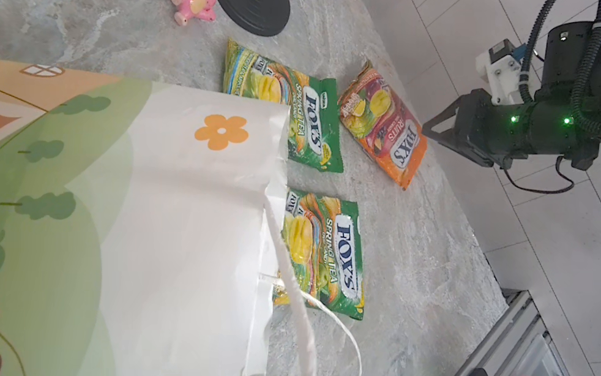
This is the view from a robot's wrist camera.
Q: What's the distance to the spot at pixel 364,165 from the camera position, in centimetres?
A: Close to 60.1 centimetres.
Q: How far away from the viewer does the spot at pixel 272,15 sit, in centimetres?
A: Maybe 56.9 centimetres.
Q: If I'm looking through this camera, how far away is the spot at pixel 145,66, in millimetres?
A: The spot at pixel 145,66 sits about 445 millimetres away.
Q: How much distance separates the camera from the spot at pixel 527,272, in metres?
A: Somewhere near 0.724 metres.
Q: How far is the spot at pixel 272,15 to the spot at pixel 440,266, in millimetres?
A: Around 425 millimetres, point to point.
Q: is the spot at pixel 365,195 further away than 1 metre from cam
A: nope
